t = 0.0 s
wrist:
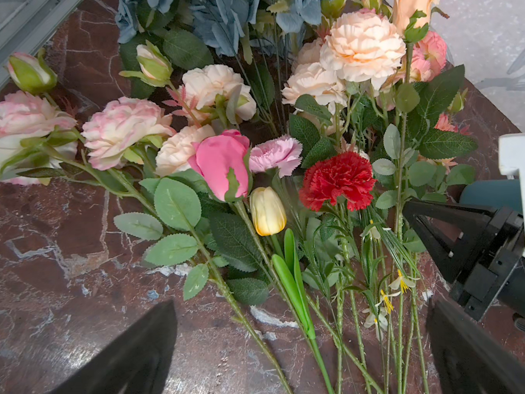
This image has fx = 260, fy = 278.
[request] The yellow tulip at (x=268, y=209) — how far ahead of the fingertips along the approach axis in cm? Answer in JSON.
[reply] {"estimate_cm": 13.3}
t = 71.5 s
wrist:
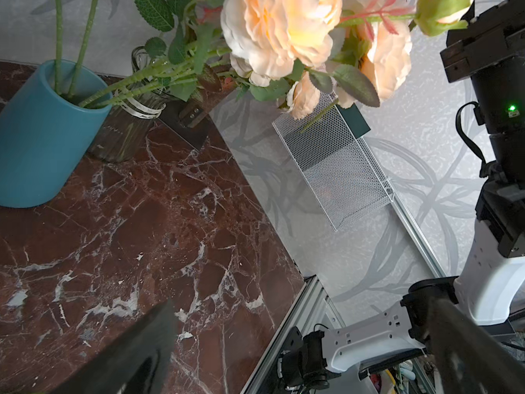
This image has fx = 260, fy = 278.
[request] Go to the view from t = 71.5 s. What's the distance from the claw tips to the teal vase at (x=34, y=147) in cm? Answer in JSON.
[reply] {"estimate_cm": 39.1}
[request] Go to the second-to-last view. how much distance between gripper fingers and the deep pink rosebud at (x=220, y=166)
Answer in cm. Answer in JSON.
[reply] {"estimate_cm": 15.3}
